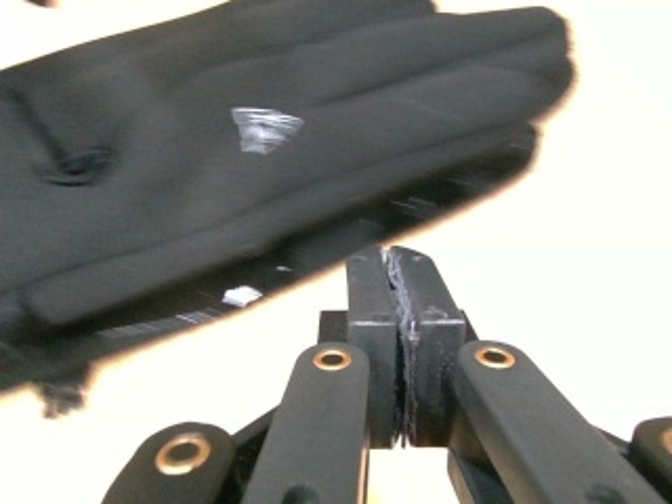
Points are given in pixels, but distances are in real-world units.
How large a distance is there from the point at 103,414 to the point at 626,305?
0.471 feet

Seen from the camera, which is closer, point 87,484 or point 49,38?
point 87,484

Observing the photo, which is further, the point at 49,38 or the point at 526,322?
the point at 49,38

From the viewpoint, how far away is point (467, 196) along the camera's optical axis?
0.465 ft

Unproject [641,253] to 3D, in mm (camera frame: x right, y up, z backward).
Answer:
(89, 0, -129)

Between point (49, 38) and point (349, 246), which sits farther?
point (49, 38)

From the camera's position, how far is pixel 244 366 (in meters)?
0.12

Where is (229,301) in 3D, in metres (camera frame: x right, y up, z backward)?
(-0.030, -0.014, -0.130)

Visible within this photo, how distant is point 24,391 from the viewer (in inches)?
4.97

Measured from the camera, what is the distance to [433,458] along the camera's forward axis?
0.10m

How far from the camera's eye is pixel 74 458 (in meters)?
0.12

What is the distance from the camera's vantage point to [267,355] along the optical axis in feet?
0.40

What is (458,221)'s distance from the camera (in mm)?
138

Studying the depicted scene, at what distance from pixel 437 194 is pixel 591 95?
6.8cm

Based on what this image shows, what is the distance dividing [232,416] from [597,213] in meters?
0.12

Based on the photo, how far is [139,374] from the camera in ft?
0.41

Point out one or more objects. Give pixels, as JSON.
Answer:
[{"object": "glove", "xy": [219, 158]}]

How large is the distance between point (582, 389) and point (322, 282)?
0.07m
